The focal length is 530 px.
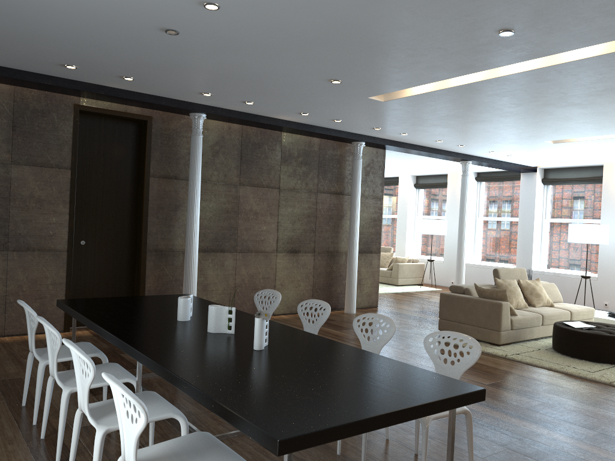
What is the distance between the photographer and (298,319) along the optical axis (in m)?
8.19

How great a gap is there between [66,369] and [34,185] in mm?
2430

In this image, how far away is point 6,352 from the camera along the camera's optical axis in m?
5.50

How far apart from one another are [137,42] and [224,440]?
11.1ft

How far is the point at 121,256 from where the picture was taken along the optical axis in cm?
716

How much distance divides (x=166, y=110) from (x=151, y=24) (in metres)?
2.92

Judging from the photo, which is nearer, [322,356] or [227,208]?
[322,356]

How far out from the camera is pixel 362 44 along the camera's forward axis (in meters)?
4.45

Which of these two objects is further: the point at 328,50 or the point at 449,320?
the point at 449,320

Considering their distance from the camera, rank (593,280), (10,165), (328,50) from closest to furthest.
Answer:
(328,50) < (10,165) < (593,280)

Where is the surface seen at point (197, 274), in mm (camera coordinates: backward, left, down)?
(-7589, 1562, 620)

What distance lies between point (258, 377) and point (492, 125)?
6139mm

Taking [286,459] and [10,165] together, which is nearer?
[286,459]

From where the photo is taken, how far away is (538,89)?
18.2ft

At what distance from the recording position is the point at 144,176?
7.10m

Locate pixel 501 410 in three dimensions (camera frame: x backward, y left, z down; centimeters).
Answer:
(-443, -161, 150)

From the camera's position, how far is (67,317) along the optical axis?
258 inches

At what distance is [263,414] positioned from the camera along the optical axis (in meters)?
2.07

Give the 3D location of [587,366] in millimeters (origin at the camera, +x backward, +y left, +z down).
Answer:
(-6029, -3171, 1540)

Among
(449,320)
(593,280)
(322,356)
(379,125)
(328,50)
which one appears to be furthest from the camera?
(593,280)

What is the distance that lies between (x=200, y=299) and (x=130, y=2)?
254 centimetres

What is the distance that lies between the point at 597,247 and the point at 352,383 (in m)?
10.5

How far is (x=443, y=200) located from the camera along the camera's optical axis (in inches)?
574
